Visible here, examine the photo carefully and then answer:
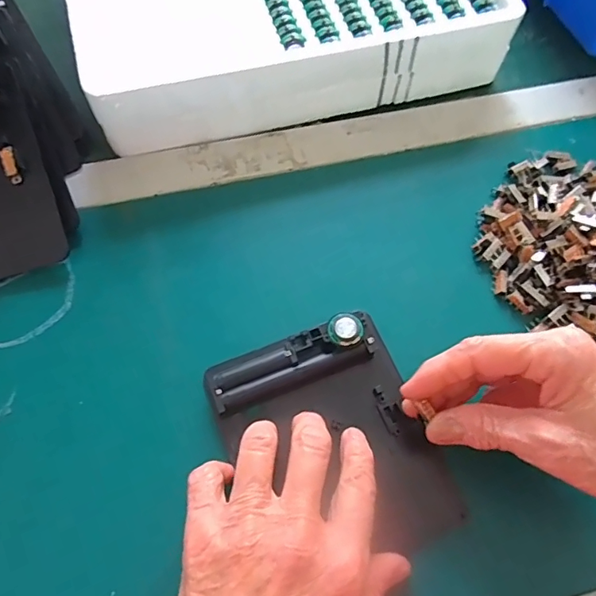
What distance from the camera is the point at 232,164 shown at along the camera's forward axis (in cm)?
35.4

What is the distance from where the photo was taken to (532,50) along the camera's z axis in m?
0.427

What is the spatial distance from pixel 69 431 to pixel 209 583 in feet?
0.427

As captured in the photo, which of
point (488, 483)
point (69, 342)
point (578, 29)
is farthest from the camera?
point (578, 29)

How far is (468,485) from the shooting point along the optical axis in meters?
0.270

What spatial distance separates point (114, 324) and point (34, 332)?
0.048 meters

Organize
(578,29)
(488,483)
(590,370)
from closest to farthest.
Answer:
(590,370)
(488,483)
(578,29)

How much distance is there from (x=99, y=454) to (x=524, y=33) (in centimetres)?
48.4

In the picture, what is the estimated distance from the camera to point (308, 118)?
0.376 metres

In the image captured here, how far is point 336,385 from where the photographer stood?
0.286 m

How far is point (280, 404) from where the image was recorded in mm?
281

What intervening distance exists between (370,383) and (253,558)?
0.123 meters

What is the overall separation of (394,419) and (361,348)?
0.148 ft

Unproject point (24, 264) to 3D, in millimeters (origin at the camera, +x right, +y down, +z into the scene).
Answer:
(-175, -22, 308)

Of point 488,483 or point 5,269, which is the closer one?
point 488,483

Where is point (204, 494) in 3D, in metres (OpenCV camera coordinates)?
(-0.043, 0.091, 0.222)

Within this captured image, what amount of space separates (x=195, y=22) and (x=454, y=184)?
222 millimetres

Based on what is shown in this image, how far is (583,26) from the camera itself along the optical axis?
1.385 ft

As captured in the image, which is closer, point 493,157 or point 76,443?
point 76,443

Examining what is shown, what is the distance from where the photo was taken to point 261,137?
36.8cm

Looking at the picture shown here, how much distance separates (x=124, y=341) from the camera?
0.980 feet

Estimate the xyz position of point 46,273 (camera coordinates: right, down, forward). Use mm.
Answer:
(-161, -16, 309)

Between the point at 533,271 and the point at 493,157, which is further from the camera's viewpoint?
the point at 493,157
